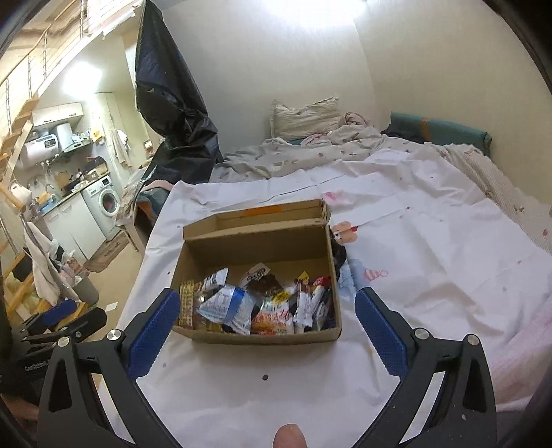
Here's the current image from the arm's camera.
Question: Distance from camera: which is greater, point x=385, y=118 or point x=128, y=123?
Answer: point x=128, y=123

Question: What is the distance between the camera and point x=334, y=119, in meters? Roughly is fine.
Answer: approx. 1.5 m

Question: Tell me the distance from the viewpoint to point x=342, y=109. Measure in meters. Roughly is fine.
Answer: approx. 1.5 m

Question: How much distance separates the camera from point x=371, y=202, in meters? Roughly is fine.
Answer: approx. 0.6 m

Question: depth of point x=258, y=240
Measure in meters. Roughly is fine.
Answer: approx. 0.4 m

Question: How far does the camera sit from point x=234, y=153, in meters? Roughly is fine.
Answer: approx. 1.5 m

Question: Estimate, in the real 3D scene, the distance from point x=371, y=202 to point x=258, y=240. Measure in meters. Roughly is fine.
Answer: approx. 0.4 m

